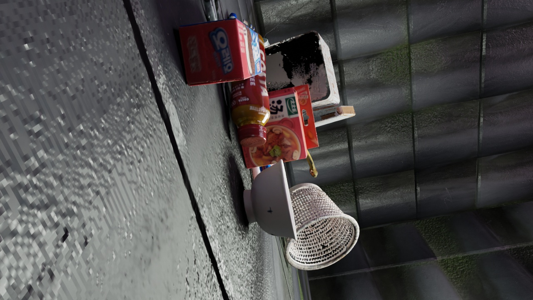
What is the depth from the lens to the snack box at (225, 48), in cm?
43.7
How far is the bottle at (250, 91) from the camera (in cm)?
56.8
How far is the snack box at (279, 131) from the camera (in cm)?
62.8
